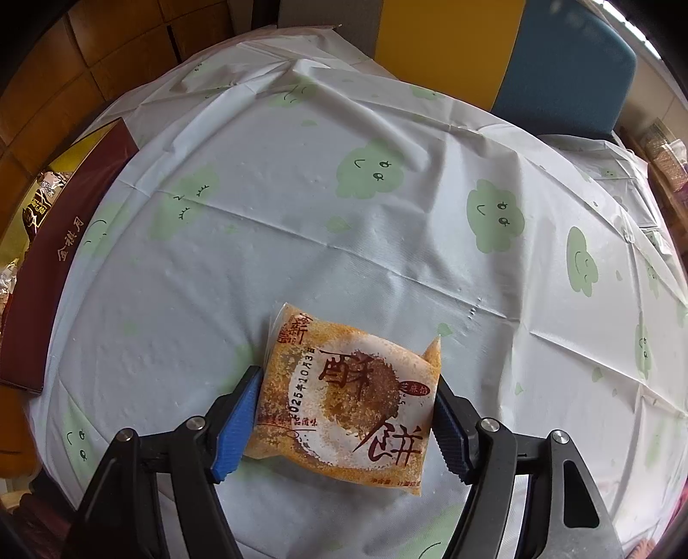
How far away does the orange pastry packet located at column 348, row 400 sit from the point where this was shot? 9.3cm
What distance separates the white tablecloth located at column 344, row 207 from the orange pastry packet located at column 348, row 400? 11.1cm
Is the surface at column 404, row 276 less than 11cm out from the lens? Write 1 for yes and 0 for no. 0
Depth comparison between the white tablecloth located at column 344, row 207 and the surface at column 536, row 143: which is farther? the surface at column 536, row 143
